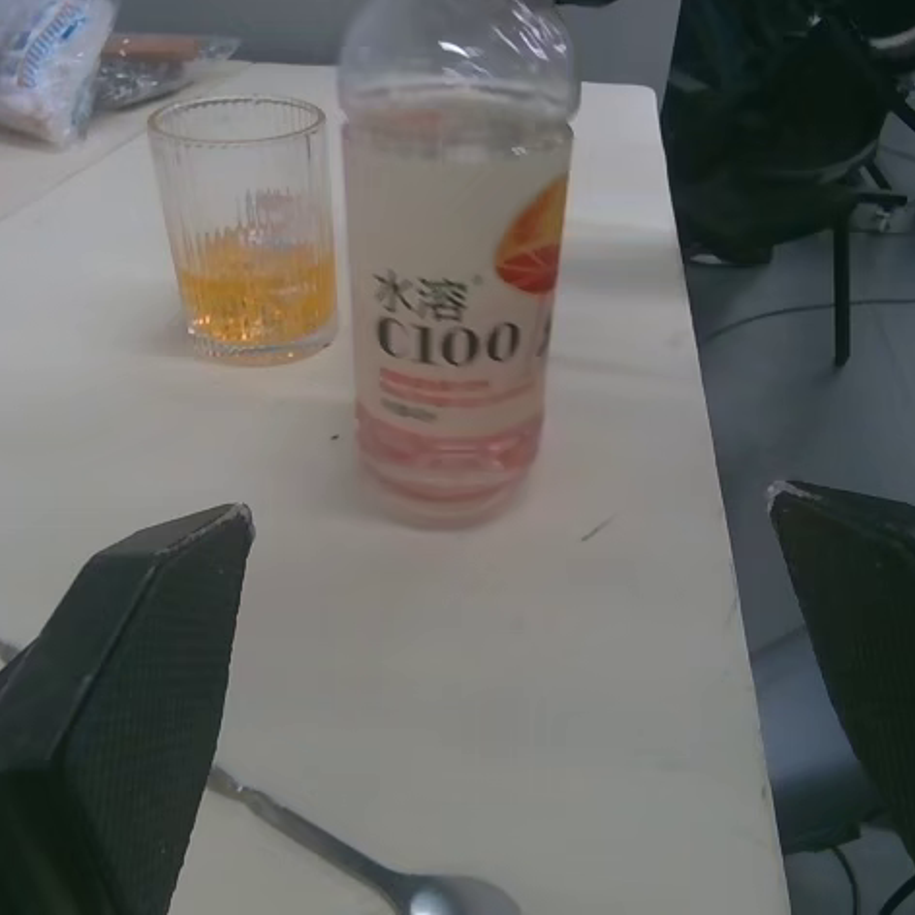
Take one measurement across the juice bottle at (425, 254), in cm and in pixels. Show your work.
Physical size ≈ 5.8 cm
Opposite edges: (351, 254), (559, 254)
Size in the image = 559 − 351 = 208 px
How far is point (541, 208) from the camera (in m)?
0.200
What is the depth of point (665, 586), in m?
0.232
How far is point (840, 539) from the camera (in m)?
0.083
